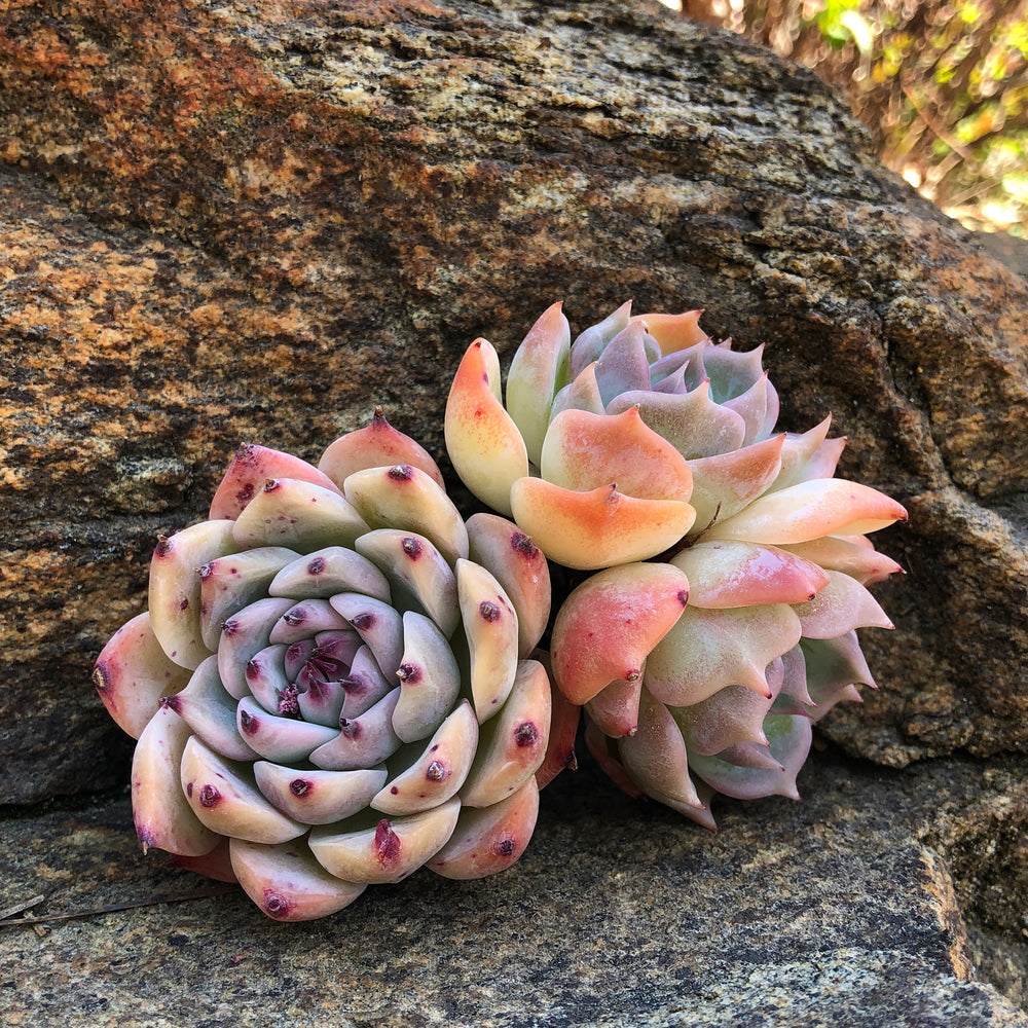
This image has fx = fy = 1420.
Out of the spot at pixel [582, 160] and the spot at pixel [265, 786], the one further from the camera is the spot at pixel [582, 160].
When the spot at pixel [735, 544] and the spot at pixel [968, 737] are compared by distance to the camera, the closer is the spot at pixel [735, 544].
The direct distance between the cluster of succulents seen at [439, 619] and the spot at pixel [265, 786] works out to 35 mm.
